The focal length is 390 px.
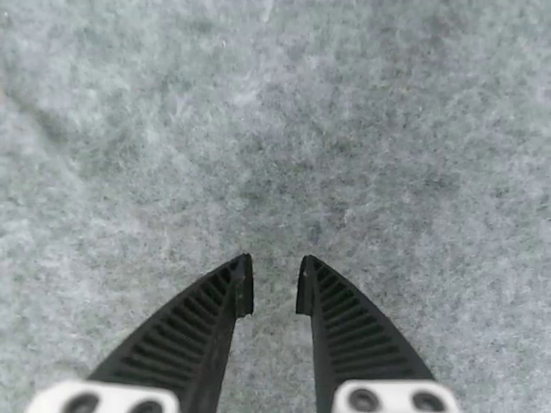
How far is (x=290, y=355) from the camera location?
0.14 m

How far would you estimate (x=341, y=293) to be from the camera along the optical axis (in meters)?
0.11

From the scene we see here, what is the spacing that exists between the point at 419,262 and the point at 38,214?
135mm

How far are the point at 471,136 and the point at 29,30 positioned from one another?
0.506 feet

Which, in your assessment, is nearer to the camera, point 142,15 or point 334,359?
point 334,359

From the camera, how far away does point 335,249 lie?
0.14 meters

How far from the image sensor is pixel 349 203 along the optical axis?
0.14 m

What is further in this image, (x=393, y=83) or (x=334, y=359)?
(x=393, y=83)

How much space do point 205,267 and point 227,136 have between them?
0.05 metres

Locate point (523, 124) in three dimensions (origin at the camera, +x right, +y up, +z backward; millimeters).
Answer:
(87, 30, -140)

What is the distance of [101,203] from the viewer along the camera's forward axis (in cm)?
13.4

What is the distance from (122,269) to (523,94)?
0.15m

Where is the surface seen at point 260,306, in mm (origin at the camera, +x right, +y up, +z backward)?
(-8, -36, -141)

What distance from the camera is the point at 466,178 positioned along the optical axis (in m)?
0.14

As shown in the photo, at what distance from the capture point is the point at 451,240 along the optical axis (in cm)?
14.3

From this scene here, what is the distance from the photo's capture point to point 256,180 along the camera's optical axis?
136 millimetres

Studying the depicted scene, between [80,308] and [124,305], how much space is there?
1.5cm

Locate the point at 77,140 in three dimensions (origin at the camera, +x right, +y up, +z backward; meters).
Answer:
(-0.069, 0.022, -0.131)

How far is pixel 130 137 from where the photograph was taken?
5.19 inches

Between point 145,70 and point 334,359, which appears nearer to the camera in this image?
point 334,359

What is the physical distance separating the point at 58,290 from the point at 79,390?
0.08 m
